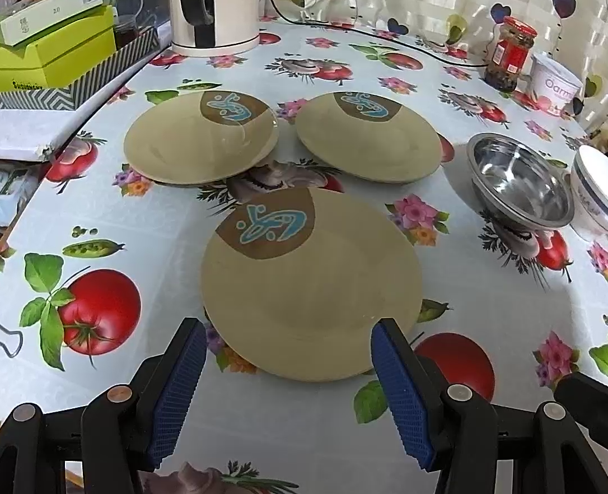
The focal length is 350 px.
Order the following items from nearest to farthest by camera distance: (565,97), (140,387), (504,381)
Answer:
(140,387) → (504,381) → (565,97)

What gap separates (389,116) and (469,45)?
431 mm

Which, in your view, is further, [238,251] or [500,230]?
[500,230]

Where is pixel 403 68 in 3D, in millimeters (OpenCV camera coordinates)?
(163, -283, 480)

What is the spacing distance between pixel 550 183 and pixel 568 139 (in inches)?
10.41

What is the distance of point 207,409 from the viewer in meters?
0.177

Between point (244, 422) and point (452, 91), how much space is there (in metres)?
0.504

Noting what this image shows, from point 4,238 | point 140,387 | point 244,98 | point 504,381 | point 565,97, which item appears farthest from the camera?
point 565,97

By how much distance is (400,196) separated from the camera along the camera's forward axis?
293 mm

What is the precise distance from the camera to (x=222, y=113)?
32.9 centimetres

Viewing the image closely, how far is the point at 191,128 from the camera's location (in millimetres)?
313

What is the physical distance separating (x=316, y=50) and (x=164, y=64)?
0.235 metres

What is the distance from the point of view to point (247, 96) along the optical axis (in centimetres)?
33.5

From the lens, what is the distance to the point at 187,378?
0.308ft

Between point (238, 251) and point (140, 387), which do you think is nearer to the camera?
point (140, 387)

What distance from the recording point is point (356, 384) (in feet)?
0.642

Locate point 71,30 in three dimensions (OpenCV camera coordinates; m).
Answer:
(-0.304, -0.286, 0.310)

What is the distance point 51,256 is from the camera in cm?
22.2

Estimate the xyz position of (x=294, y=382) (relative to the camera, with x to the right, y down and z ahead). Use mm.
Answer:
(-5, 80, 193)

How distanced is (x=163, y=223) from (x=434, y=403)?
0.235m

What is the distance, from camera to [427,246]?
0.264 metres

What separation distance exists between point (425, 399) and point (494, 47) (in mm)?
735

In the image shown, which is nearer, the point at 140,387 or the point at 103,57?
the point at 140,387
